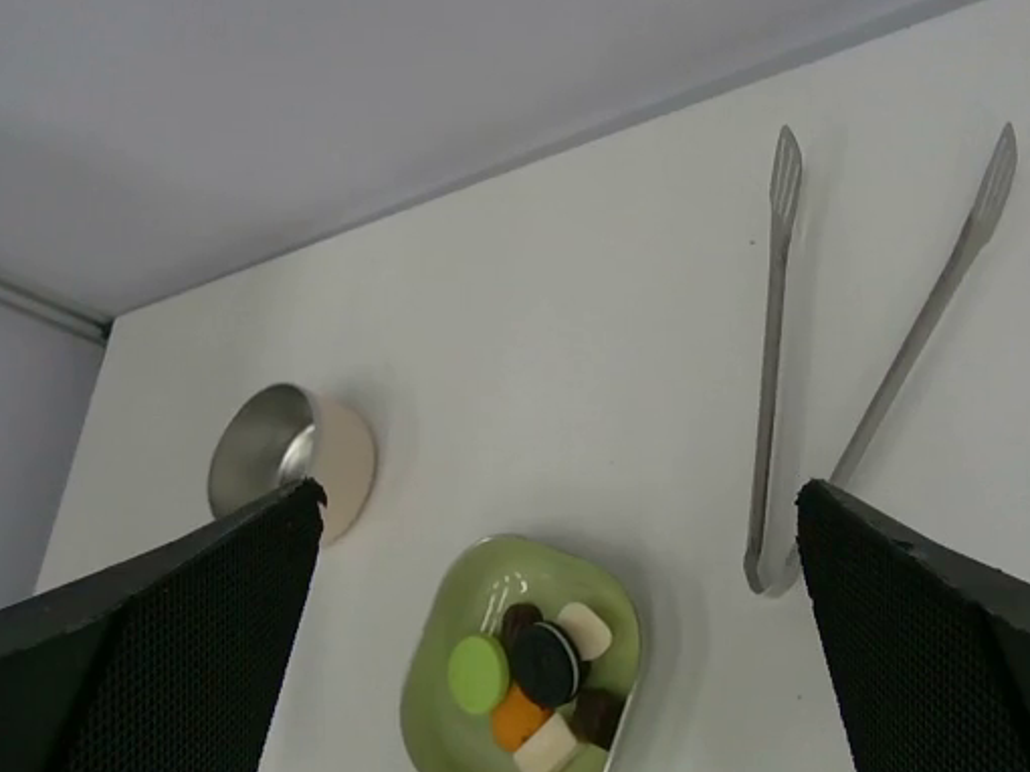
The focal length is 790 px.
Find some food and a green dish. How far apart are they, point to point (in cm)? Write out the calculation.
Food: pixel (518, 718), depth: about 44.6 cm
Green dish: pixel (507, 570), depth: about 47.8 cm
Difference across the image: about 7.7 cm
Depth difference = 47.8 - 44.6 = 3.2 cm
Straight-line distance = sqrt(difference across the image^2 + depth difference^2) = sqrt(7.7^2 + 3.2^2) = 8.3 cm
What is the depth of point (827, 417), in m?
0.428
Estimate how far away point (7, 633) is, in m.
0.076
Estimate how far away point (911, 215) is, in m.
0.446
